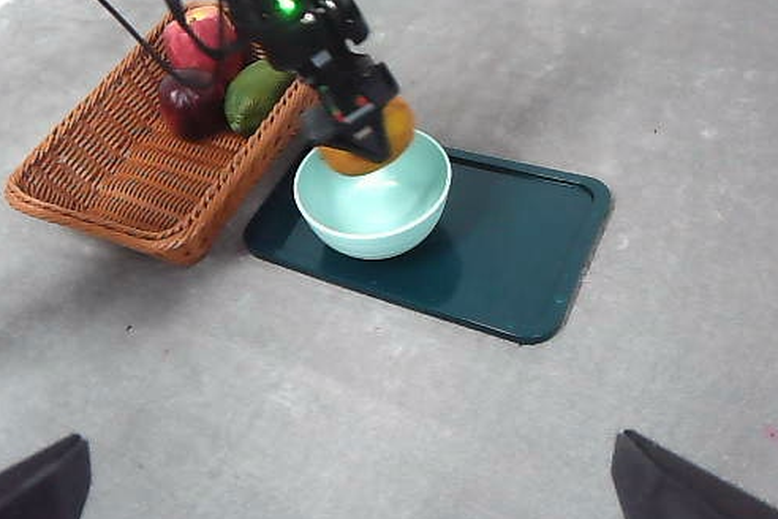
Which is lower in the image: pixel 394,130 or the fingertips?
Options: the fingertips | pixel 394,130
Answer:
the fingertips
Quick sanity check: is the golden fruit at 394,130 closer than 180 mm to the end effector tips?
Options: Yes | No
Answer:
No
